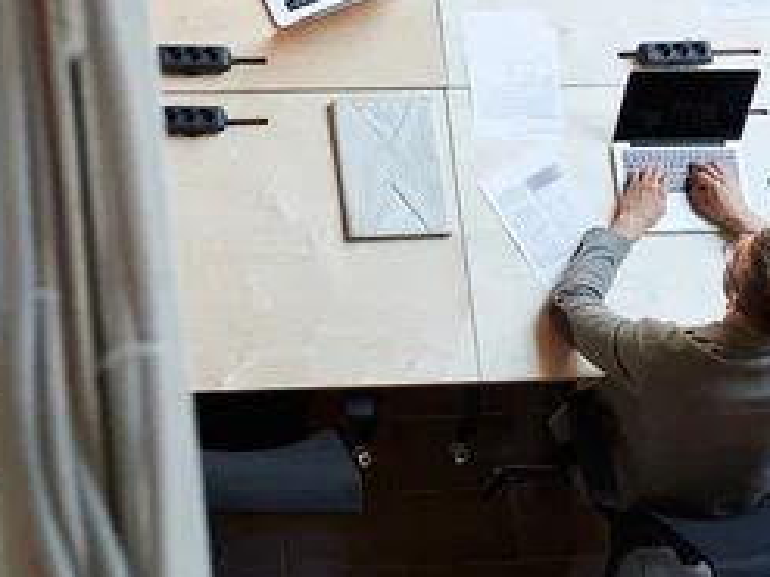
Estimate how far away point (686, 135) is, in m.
3.88
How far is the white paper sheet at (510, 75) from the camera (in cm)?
395.3
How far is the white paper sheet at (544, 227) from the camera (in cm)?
381.9
